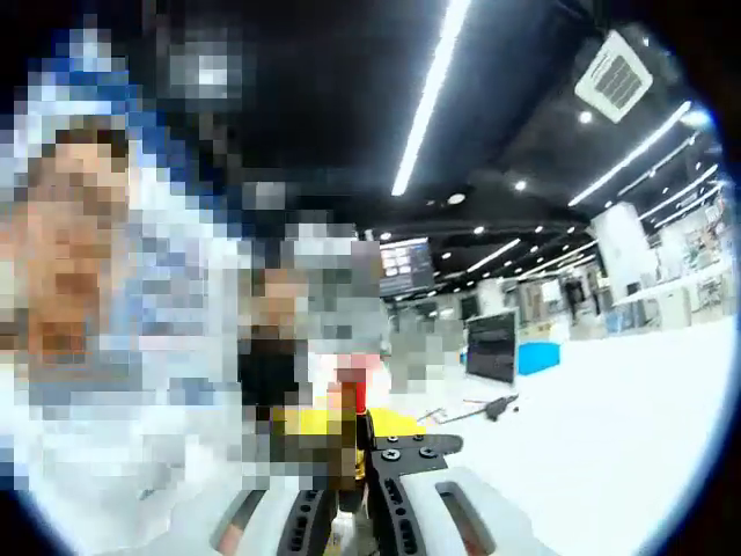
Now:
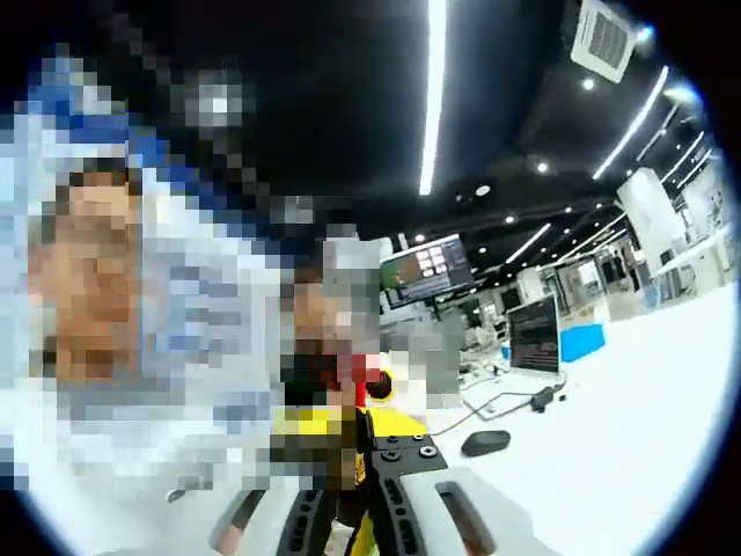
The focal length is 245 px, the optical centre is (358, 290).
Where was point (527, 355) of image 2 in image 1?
[483, 364]
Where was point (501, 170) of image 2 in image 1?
[479, 182]
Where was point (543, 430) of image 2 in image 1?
[497, 436]
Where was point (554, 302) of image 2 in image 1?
[514, 318]
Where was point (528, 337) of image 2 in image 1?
[485, 348]
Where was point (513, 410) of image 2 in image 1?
[467, 416]
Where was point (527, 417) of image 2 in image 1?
[480, 424]
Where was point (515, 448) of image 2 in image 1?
[469, 452]
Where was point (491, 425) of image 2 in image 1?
[445, 429]
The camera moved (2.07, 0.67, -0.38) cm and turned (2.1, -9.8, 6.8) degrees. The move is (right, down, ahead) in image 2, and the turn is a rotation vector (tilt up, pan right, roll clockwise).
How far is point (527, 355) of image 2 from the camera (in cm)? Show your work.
Same point in image 1: (483, 364)
Lens distortion: too large to triangulate
Depth ≈ 68.4 cm
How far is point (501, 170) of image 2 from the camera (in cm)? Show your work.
Same point in image 1: (479, 182)
Lens distortion: too large to triangulate
Depth ≈ 298.2 cm
